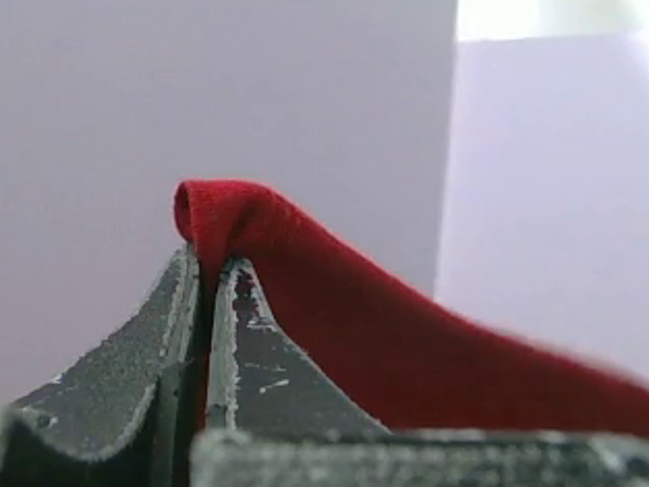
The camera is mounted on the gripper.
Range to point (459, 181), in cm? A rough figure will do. approx. 115 centimetres
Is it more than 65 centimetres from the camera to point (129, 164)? yes
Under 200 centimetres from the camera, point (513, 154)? yes
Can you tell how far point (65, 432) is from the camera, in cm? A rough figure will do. approx. 7 centimetres
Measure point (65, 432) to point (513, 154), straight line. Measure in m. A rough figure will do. approx. 1.06 metres
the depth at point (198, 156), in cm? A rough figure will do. approx. 91 centimetres
